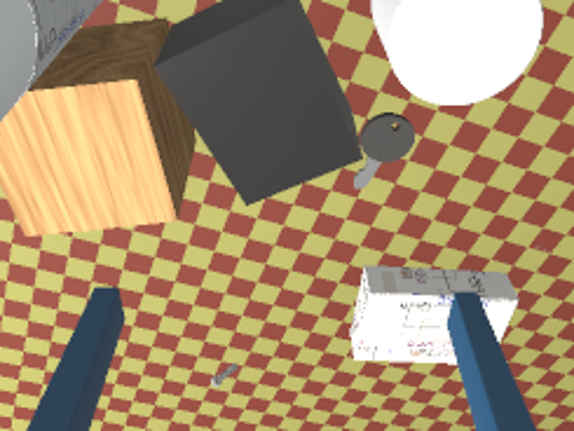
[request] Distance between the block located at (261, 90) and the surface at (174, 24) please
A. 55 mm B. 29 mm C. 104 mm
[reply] A
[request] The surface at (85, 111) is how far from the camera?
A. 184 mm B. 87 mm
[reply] A
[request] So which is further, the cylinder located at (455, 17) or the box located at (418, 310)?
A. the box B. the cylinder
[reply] A
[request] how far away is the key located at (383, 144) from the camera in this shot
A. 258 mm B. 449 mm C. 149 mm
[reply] A
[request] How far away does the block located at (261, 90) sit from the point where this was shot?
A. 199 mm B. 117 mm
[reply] A
